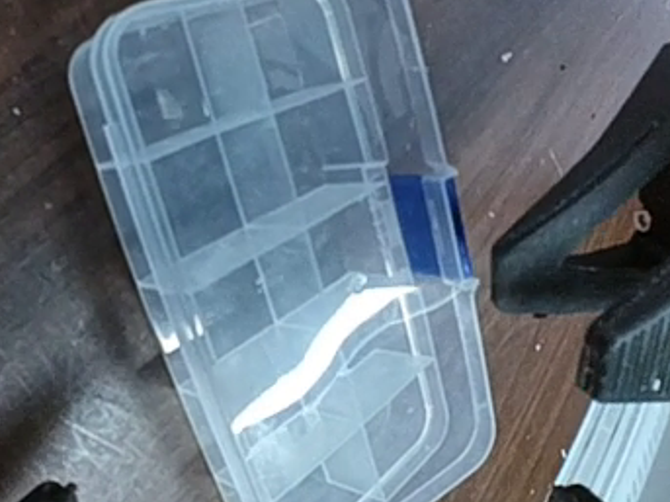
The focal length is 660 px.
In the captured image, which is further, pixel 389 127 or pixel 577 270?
pixel 389 127

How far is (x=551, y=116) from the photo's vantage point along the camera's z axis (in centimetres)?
27.2

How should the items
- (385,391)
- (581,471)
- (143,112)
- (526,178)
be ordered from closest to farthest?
(143,112) < (385,391) < (526,178) < (581,471)

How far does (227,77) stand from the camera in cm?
13.4

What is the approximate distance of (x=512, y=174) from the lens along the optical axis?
244mm

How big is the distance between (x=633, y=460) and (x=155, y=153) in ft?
1.198

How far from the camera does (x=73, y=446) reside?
0.119 m

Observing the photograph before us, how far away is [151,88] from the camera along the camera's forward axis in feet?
0.404

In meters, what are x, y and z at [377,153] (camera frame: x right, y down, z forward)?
(0.010, -0.024, 0.158)

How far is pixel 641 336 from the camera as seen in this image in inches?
3.72

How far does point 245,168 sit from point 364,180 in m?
0.032

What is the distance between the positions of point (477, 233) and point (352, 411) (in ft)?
0.292

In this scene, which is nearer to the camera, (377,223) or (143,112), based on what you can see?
(143,112)

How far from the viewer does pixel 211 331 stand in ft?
0.449

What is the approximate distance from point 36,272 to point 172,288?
0.026 meters

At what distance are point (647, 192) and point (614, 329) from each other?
75 millimetres

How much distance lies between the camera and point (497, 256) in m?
0.121

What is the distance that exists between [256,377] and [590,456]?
0.246 meters

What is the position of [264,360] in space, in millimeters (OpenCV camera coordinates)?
(-16, 25, 147)

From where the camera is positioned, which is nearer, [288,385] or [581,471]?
[288,385]

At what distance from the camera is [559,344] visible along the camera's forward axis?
280mm

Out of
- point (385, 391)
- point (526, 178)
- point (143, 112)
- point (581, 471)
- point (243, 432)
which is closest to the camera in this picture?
point (143, 112)

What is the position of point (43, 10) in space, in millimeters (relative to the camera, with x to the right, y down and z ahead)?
(-56, -45, 111)
